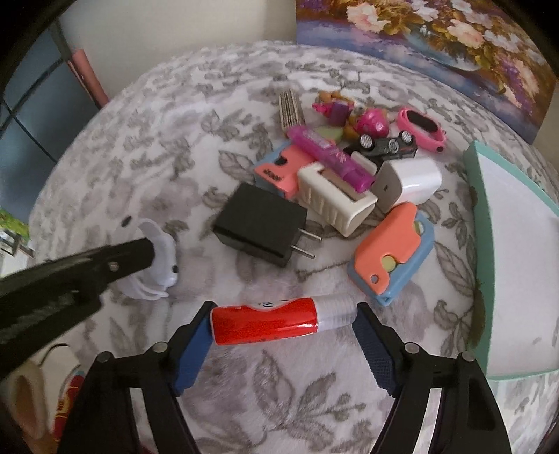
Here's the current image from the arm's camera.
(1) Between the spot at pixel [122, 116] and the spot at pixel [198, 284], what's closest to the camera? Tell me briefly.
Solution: That's the spot at pixel [198, 284].
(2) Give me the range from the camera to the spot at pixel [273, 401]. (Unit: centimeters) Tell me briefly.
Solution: The camera is 11.5 centimetres from the spot at pixel [273, 401].
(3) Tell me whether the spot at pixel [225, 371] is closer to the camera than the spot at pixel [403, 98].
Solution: Yes
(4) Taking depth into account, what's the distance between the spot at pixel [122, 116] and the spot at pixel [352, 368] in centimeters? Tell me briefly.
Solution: Close to 55.0 centimetres.
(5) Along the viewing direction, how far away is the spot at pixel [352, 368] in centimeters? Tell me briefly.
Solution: The camera is 11.8 centimetres from the spot at pixel [352, 368].
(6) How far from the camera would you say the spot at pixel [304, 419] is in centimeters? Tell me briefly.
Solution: Looks like 10.7 centimetres.
